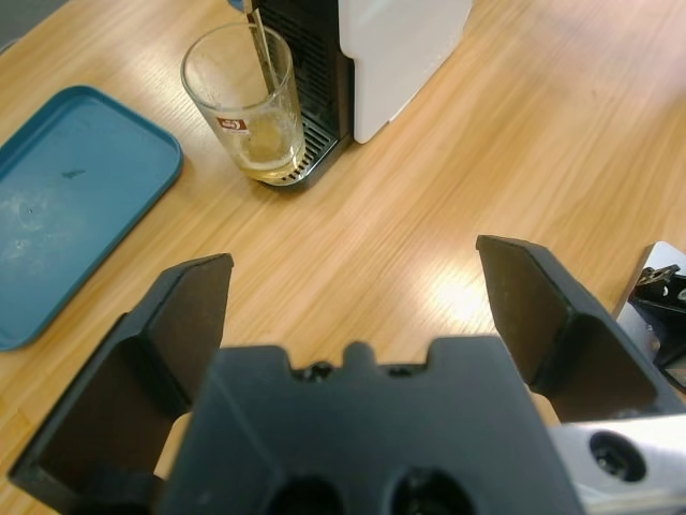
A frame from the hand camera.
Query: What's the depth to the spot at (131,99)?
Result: 32.8 cm
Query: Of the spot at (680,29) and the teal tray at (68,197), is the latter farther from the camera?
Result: no
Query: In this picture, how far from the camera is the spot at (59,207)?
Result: 29.3 cm
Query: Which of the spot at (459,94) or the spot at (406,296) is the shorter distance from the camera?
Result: the spot at (406,296)
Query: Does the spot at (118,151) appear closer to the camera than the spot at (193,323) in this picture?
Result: no
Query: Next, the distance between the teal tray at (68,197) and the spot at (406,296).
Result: 32.8 cm
